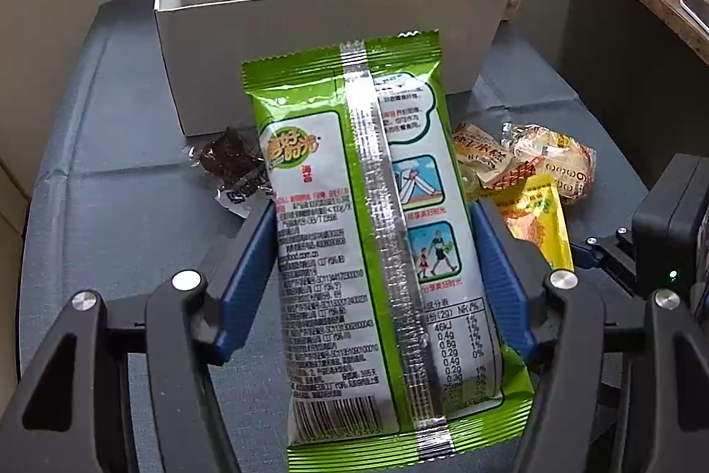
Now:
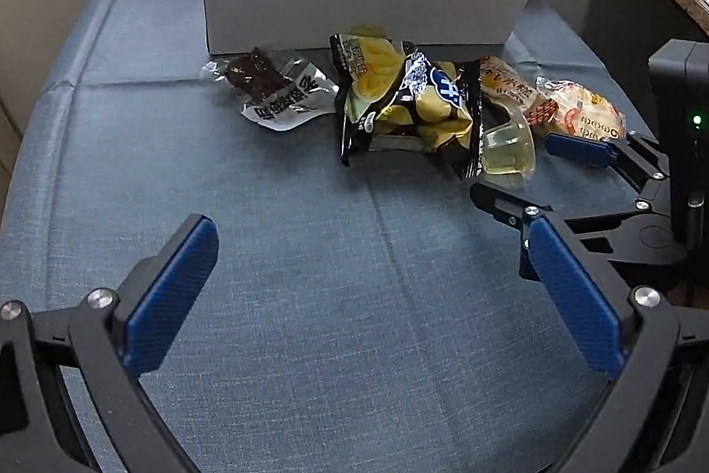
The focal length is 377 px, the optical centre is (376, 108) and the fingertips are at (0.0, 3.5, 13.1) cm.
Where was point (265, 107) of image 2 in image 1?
[236, 191]
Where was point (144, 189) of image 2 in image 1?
[139, 272]
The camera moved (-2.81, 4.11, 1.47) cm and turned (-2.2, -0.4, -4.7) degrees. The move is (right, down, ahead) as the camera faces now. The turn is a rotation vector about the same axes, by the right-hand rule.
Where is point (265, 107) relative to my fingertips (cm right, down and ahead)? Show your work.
In image 1: (236, 191)
Lens distortion: too large to triangulate
Depth by eye ~ 23.8 cm
Right of the camera ~ -7.3 cm
Down from the camera ~ 0.0 cm
Offset = (right, down, depth) - fingertips = (-7.3, 0.0, 23.8) - (0.0, 3.5, 13.1) = (-7.3, -3.5, 10.7) cm
If I closed now, would that point be between the fingertips? no
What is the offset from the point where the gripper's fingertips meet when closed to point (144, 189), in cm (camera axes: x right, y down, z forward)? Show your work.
In image 1: (139, 272)
Lens distortion: too large to triangulate
Depth by eye ~ 18.7 cm
Right of the camera ~ -13.6 cm
Down from the camera ~ 4.7 cm
Offset = (right, down, depth) - fingertips = (-13.6, 4.7, 18.7) - (0.0, 3.5, 13.1) = (-13.6, 1.2, 5.6) cm
If I closed now, would that point be between the fingertips? no
